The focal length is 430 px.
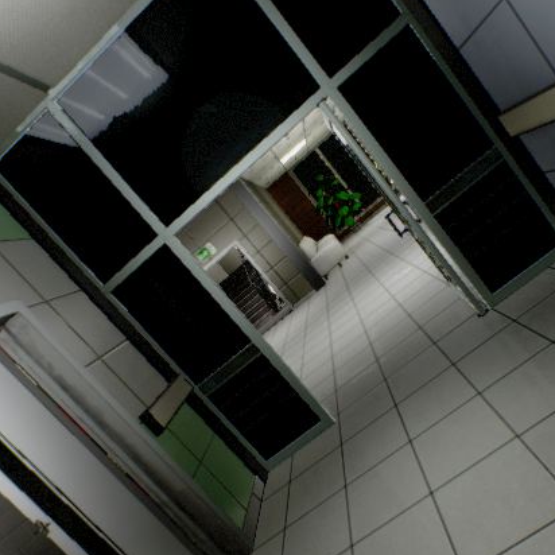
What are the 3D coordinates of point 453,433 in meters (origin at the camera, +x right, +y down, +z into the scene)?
(0.98, 0.87, 2.29)

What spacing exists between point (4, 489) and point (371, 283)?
17.6ft

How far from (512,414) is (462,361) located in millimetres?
791

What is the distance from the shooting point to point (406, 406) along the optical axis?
2.89 metres

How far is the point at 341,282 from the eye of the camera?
9.00m

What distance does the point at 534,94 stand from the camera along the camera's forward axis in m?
2.32

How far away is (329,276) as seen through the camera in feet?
36.0

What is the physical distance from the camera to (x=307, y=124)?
11377 millimetres

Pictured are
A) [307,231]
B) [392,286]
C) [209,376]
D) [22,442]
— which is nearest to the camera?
[22,442]

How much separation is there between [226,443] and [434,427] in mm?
1711

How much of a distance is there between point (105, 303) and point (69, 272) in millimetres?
338

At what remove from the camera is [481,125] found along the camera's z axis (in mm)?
3068

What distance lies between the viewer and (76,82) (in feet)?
10.9

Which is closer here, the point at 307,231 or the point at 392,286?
the point at 392,286

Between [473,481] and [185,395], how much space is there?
2.19 m

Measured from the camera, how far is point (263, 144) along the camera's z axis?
3.21m

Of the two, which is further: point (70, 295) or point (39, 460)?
point (70, 295)

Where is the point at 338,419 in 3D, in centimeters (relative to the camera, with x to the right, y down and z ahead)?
(52, 120, 348)

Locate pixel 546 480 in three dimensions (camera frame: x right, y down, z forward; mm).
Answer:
(1090, 825, 1625)

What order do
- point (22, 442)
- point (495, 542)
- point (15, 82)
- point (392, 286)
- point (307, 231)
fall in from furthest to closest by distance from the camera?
point (307, 231) > point (392, 286) > point (15, 82) > point (22, 442) > point (495, 542)

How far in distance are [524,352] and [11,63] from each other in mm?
3556

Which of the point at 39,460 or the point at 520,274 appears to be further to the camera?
the point at 520,274

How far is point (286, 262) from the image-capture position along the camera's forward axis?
10.3 meters
